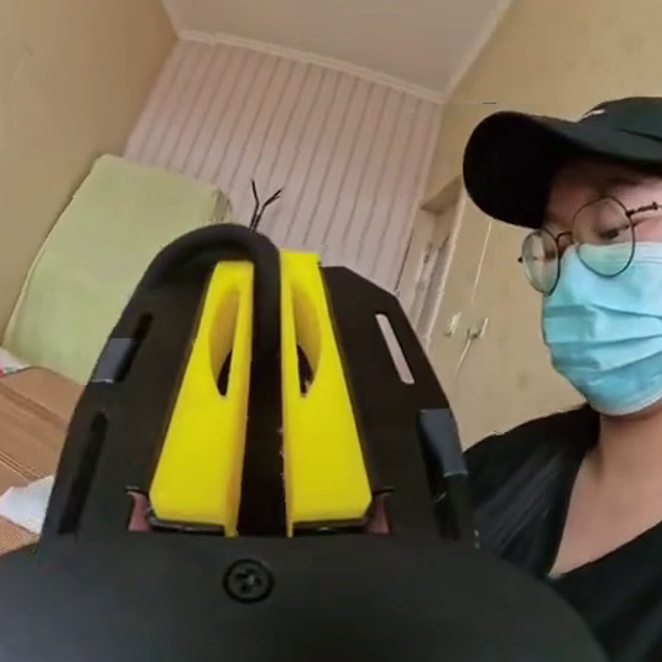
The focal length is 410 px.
**How far into the scene is the surface at <180, 54>, counting from the camera? No need to be exact.**
2.3 m

**As seen in the photo, which lies farther from the camera: the surface at <93, 418> or the surface at <339, 618>?**
the surface at <93, 418>

**Pick the farther one: the surface at <312, 438> or the surface at <56, 255>.**
the surface at <56, 255>

**Estimate depth: the surface at <172, 183>. No need to be exact.**
2.0 m

**Estimate the camera's range to the surface at <71, 331>. No need to be exact.**
1.9 m

